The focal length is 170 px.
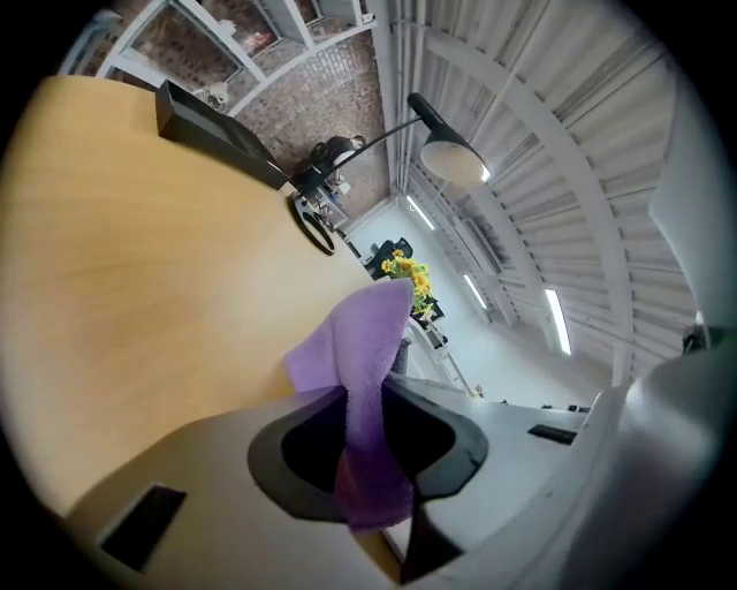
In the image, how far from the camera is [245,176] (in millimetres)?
249

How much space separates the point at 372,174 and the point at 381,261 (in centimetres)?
296.9

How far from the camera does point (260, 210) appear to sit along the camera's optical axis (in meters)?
0.237

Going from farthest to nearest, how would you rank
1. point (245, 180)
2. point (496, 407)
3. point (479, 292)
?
point (479, 292) → point (245, 180) → point (496, 407)

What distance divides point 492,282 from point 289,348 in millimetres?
4878

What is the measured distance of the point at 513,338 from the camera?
11.322 ft

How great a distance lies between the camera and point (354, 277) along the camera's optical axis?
1.614 ft

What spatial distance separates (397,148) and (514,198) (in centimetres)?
255.2

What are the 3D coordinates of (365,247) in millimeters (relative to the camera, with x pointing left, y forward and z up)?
(71, 4894, 1297)

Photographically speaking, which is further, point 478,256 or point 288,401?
point 478,256

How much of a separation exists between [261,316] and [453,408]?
0.487ft

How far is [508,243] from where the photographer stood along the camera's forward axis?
7.876 ft

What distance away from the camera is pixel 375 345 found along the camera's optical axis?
3.96 inches

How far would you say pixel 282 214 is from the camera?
0.304 metres

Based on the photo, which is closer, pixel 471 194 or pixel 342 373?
pixel 342 373

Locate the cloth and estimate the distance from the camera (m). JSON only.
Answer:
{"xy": [352, 335], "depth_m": 0.103}

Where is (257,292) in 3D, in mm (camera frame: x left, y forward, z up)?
(101, 143, 0)

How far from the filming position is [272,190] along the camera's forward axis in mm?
330
